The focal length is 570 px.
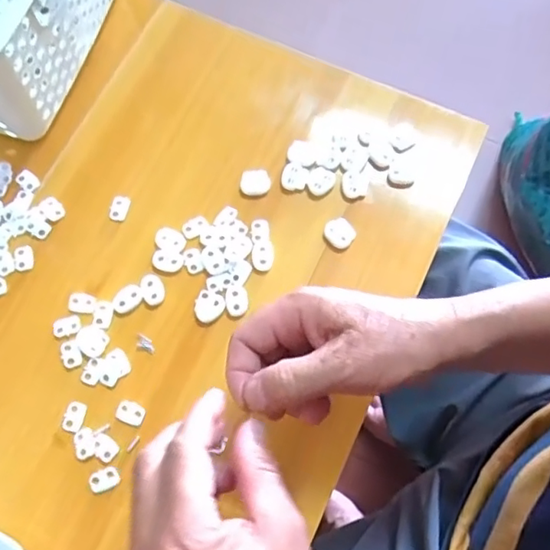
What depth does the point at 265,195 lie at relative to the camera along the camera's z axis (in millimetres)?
439

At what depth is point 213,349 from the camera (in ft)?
1.328

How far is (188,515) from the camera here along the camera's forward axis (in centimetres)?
24.9

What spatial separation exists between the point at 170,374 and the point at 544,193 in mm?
605

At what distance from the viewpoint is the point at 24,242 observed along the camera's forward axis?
1.417ft

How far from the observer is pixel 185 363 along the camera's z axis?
403mm

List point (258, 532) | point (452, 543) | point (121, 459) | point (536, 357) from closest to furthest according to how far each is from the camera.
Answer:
1. point (258, 532)
2. point (536, 357)
3. point (121, 459)
4. point (452, 543)

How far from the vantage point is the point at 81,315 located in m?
0.413

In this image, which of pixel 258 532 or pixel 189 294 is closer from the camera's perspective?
pixel 258 532

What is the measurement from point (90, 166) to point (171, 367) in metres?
0.171

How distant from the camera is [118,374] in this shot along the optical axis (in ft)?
1.311

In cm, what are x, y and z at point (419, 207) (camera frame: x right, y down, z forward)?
(11.1, -5.2, 44.0)

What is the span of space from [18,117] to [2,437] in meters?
0.229

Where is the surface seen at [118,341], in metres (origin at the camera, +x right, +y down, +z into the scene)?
(-0.112, 0.047, 0.407)

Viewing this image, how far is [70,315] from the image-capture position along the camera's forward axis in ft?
1.354

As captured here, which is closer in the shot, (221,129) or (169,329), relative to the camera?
(169,329)

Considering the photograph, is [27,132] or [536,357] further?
[27,132]

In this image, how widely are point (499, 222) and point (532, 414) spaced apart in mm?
688

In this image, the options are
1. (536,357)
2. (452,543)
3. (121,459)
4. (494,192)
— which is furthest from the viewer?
(494,192)

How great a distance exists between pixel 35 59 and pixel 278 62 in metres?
0.183

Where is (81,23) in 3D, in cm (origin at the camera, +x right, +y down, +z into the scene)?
(-15.1, -19.7, 44.6)

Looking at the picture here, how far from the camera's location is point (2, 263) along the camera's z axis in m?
0.426

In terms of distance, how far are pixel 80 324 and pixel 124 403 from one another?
6.7cm
